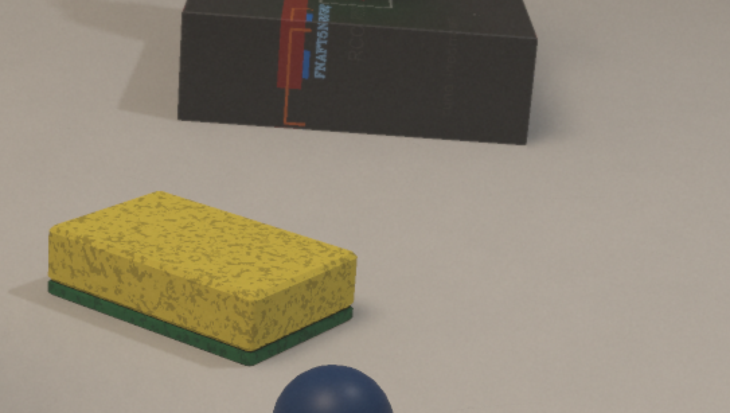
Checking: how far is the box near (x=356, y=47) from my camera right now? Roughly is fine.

I'd say 103 cm.

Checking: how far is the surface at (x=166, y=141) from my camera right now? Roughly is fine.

I'd say 100 cm.

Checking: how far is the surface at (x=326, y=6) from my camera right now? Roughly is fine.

I'd say 106 cm.

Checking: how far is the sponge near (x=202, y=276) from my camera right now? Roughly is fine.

I'd say 74 cm.

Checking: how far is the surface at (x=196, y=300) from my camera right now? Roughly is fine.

I'd say 74 cm.

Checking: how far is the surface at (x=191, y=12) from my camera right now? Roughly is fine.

I'd say 102 cm.

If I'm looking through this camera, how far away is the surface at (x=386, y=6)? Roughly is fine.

I'd estimate 107 cm.

